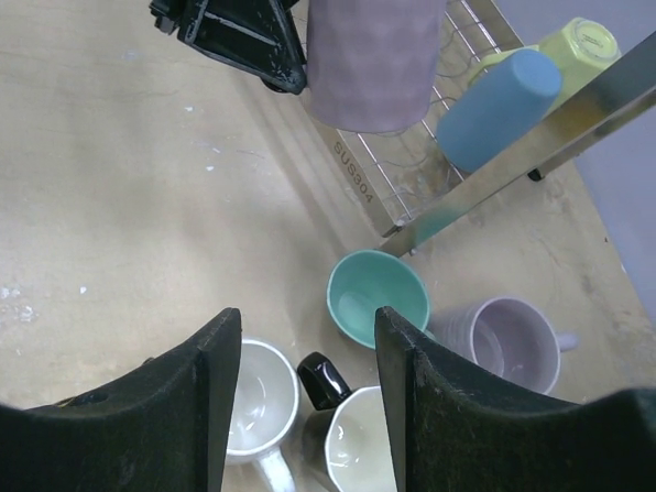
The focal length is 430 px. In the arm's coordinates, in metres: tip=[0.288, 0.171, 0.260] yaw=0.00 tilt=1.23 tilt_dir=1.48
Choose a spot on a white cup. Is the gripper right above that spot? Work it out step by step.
White cup: at (253, 395)
Spot straight below the gripper: (239, 375)
Error right in the image ≈ 0.012 m
Error up in the image ≈ -0.017 m
Image right, in the arm's axes = (cos(yaw), sin(yaw)) = (cos(0.00), sin(0.00)) = (1.000, 0.000)
Image up, in the arm's axes = (-sin(yaw), cos(yaw)) = (0.000, 1.000)
Move = error right × image right + error up × image up = 0.012 × (1.000, 0.000) + (-0.017) × (0.000, 1.000) = (0.012, -0.017) m
New position = tip + move = (0.288, 0.171) + (0.012, -0.017) = (0.300, 0.154) m
Length of the move = √(0.012² + (-0.017)²) = 0.021 m
Lined up (within 0.02 m)? 0.021 ≥ 0.02, so no
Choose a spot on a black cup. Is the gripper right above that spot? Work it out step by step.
Black cup: at (353, 440)
Spot straight below the gripper: (239, 375)
Error right in the image ≈ 0.104 m
Error up in the image ≈ -0.056 m
Image right, in the arm's axes = (cos(yaw), sin(yaw)) = (cos(0.00), sin(0.00)) = (1.000, 0.000)
Image up, in the arm's axes = (-sin(yaw), cos(yaw)) = (0.000, 1.000)
Move = error right × image right + error up × image up = 0.104 × (1.000, 0.000) + (-0.056) × (0.000, 1.000) = (0.104, -0.056) m
New position = tip + move = (0.288, 0.171) + (0.104, -0.056) = (0.392, 0.115) m
Length of the move = √(0.104² + (-0.056)²) = 0.118 m
Lined up (within 0.02 m)? 0.118 ≥ 0.02, so no
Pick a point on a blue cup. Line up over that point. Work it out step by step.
Blue cup: at (496, 105)
Spot straight below the gripper: (239, 375)
Error right in the image ≈ 0.204 m
Error up in the image ≈ 0.227 m
Image right, in the arm's axes = (cos(yaw), sin(yaw)) = (cos(0.00), sin(0.00)) = (1.000, 0.000)
Image up, in the arm's axes = (-sin(yaw), cos(yaw)) = (0.000, 1.000)
Move = error right × image right + error up × image up = 0.204 × (1.000, 0.000) + 0.227 × (0.000, 1.000) = (0.204, 0.227) m
New position = tip + move = (0.288, 0.171) + (0.204, 0.227) = (0.492, 0.398) m
Length of the move = √(0.204² + 0.227²) = 0.305 m
Lined up already (within 0.02 m)? 0.305 ≥ 0.02, so no
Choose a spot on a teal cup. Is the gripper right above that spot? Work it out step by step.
Teal cup: at (379, 297)
Spot straight below the gripper: (239, 375)
Error right in the image ≈ 0.128 m
Error up in the image ≈ 0.074 m
Image right, in the arm's axes = (cos(yaw), sin(yaw)) = (cos(0.00), sin(0.00)) = (1.000, 0.000)
Image up, in the arm's axes = (-sin(yaw), cos(yaw)) = (0.000, 1.000)
Move = error right × image right + error up × image up = 0.128 × (1.000, 0.000) + 0.074 × (0.000, 1.000) = (0.128, 0.074) m
New position = tip + move = (0.288, 0.171) + (0.128, 0.074) = (0.416, 0.245) m
Length of the move = √(0.128² + 0.074²) = 0.148 m
Lined up (within 0.02 m)? 0.148 ≥ 0.02, so no
